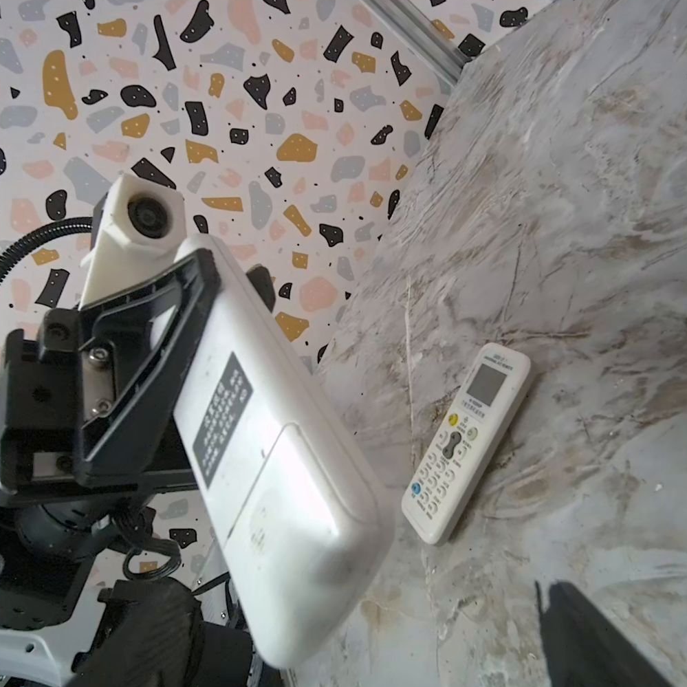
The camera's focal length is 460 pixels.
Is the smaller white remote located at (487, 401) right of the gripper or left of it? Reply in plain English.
I'm going with right.
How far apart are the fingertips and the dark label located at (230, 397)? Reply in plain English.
My estimate: 2.6 inches.
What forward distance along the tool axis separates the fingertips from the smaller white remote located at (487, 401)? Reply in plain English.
About 7.7 inches, forward only.
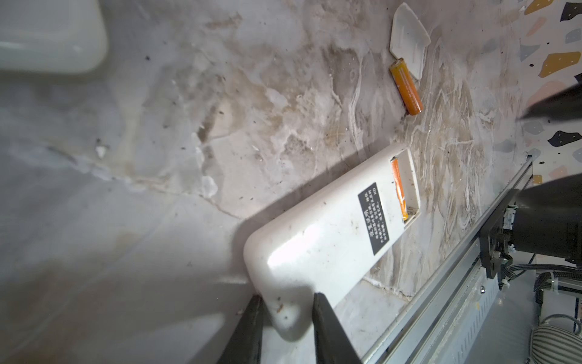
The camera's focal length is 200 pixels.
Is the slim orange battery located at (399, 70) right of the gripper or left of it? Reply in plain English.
I'm going with right.
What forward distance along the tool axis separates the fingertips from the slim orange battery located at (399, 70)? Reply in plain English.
About 4.6 inches, forward only.
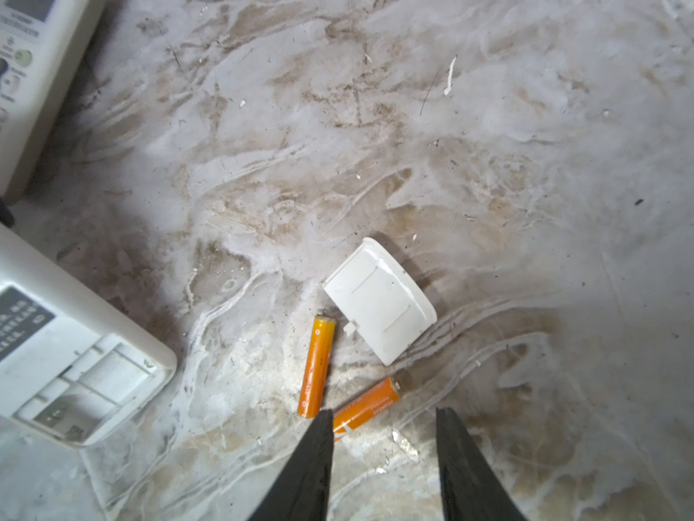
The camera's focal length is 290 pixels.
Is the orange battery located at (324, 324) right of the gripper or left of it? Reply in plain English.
I'm going with left.
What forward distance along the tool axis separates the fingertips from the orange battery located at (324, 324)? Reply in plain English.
About 1.9 inches, forward only.
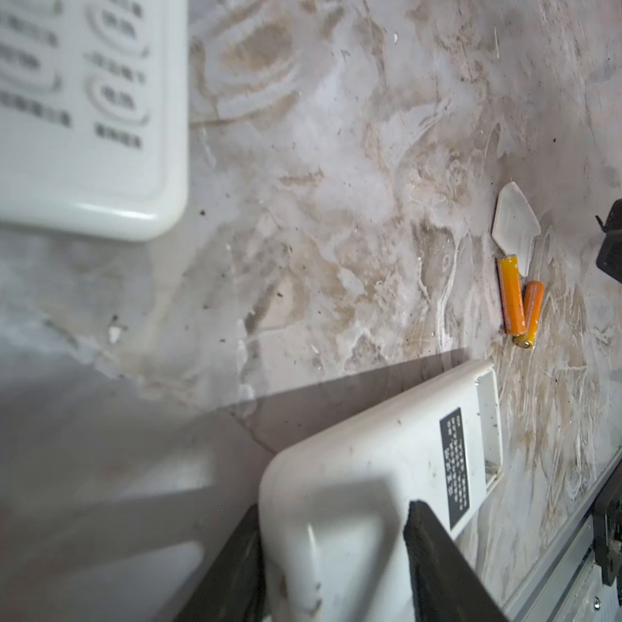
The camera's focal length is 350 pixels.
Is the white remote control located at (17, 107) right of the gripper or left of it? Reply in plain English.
I'm going with left.
